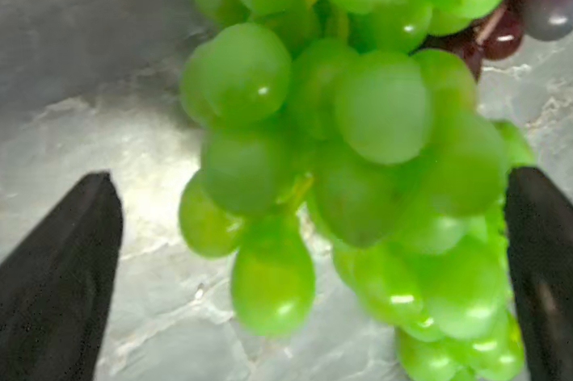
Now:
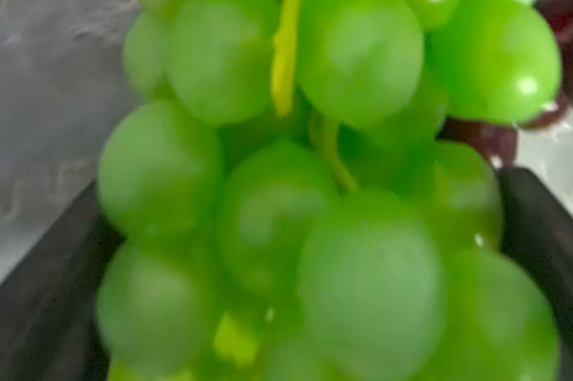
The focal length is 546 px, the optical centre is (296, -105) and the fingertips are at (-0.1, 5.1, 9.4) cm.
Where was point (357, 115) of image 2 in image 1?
[359, 4]
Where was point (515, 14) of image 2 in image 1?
out of view
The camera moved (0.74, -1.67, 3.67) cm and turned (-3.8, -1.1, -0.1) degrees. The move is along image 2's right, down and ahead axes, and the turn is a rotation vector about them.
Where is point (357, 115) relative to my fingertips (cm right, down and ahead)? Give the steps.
In image 1: (359, 4)
Lens distortion: small
With the camera's turn undone = (359, 4) rotated by (3.8, 1.1, 0.1) degrees = (369, -33)
Parallax in y = -33 - 115 = -148 px
Pixels from centre = -33 - (-105) = 72 px
Depth = (focal length × move down - pixels from centre × move ahead) / parallax = (546 × (-1.67) - 72 × 3.67) / (-148) = (-911.82 - 264.24) / (-148) = -1176.06 / (-148) = 7.9 cm
Right of the camera ≈ 0.9 cm
Down from the camera ≈ 3.0 cm
From the fingertips = (right, down, depth) - fingertips = (0.9, 3.0, 7.9) - (-0.1, 5.1, 9.4) = (1.0, -2.1, -1.5) cm
Between the fingers? no
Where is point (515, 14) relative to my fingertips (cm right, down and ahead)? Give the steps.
In image 1: out of view, so can't triangulate
Depth by eye ≈ 8.4 cm
Right of the camera = (x - centre x) × depth / focal length = (515 - 296) × 8.4 / 546 = 3.4 cm
Down from the camera = (y - centre y) × depth / focal length = (14 - (-105)) × 8.4 / 546 = 1.8 cm
From the fingertips = (right, down, depth) - fingertips = (3.4, 1.8, 8.4) - (-0.1, 5.1, 9.4) = (3.5, -3.3, -1.0) cm
Between the fingers? no
